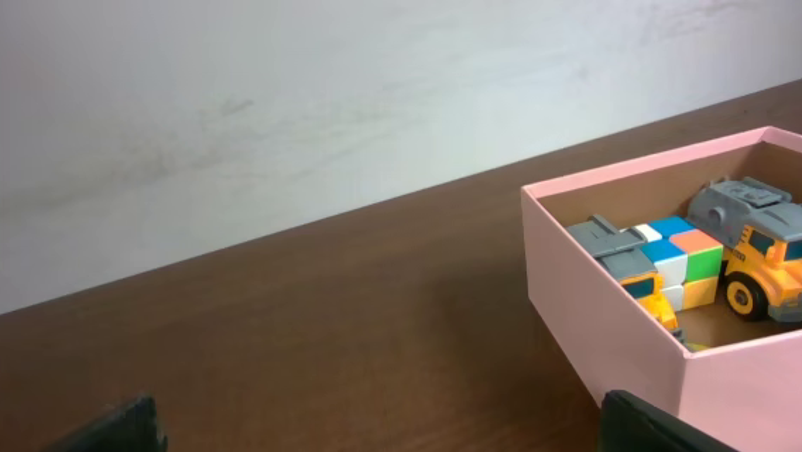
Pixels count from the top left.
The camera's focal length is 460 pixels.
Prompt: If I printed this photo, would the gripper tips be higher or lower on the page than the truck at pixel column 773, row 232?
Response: lower

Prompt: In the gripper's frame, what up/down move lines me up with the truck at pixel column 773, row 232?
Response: 4.0 cm down

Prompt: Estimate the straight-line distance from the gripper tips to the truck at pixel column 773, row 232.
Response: 31.4 cm

